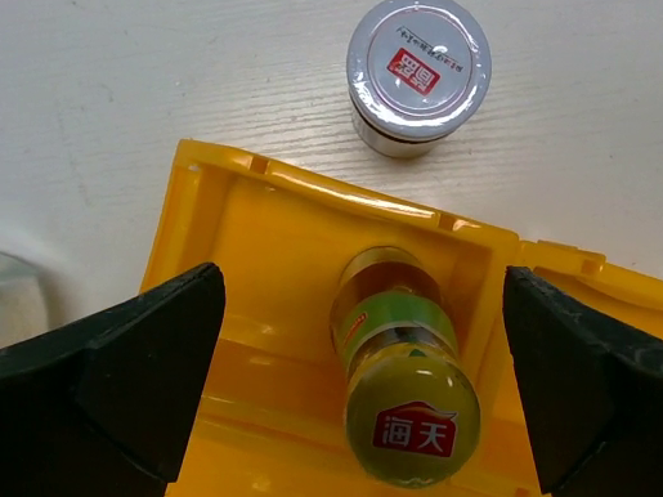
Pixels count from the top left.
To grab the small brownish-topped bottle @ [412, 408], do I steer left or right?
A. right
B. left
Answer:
A. right
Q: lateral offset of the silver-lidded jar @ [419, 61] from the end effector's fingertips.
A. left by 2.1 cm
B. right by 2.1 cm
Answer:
B. right by 2.1 cm
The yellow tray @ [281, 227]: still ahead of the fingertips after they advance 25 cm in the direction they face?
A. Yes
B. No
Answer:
B. No
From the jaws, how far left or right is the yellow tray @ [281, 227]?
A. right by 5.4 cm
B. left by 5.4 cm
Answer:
B. left by 5.4 cm
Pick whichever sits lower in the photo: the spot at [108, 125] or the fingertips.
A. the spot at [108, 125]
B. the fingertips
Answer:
B. the fingertips
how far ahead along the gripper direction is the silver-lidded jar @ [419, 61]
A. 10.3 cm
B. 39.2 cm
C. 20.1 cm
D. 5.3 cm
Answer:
A. 10.3 cm
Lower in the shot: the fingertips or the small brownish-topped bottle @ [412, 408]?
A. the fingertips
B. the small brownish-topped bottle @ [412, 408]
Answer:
B. the small brownish-topped bottle @ [412, 408]
